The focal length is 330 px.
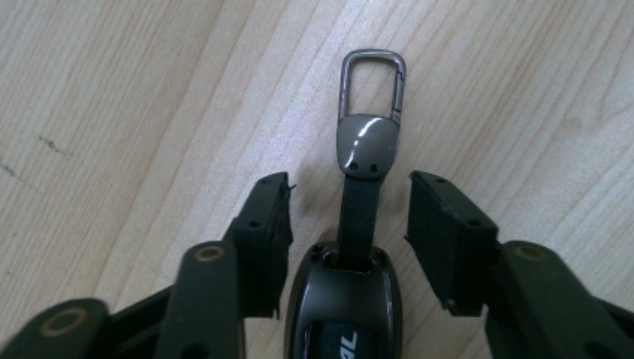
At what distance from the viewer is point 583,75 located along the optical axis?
0.342 feet

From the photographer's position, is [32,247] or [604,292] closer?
[604,292]

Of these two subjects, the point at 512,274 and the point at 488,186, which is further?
the point at 488,186

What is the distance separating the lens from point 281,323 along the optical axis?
0.13 metres

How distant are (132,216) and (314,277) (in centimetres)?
8.5

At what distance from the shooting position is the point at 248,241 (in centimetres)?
7.0

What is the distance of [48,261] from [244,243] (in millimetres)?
123

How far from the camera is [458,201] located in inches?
3.06

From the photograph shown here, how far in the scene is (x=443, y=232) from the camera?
7.6 centimetres

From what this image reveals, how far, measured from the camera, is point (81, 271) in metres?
0.14

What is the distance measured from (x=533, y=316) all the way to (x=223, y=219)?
10.4 centimetres

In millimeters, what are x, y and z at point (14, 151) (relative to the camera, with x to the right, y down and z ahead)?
(-125, -12, 133)

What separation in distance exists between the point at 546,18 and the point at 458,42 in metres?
0.03

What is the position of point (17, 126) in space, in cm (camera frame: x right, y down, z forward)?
(-12.2, -2.2, 13.1)

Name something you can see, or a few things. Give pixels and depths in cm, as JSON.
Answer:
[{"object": "grey metal carabiner clip", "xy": [362, 159], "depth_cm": 9.1}]

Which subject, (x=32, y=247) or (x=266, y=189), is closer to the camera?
(x=266, y=189)

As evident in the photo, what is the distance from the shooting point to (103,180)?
0.13 metres

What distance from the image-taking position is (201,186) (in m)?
0.13
